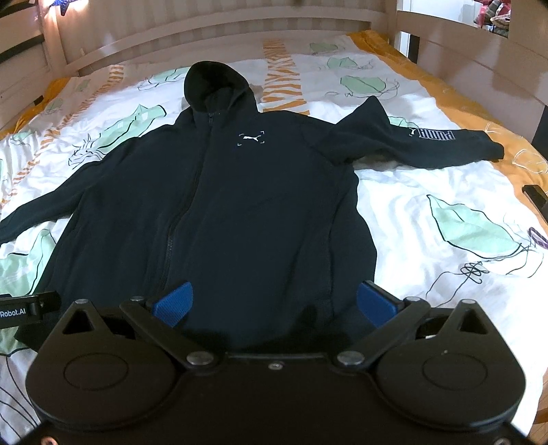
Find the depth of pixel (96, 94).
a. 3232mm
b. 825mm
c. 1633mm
b
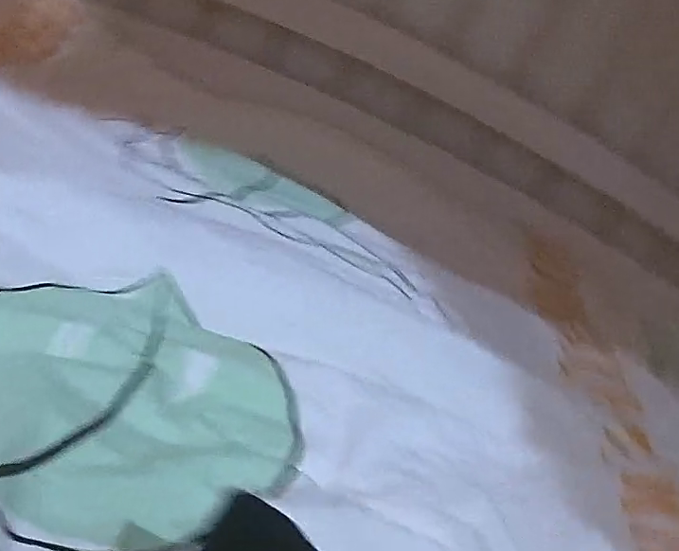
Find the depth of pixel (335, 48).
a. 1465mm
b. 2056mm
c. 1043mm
c
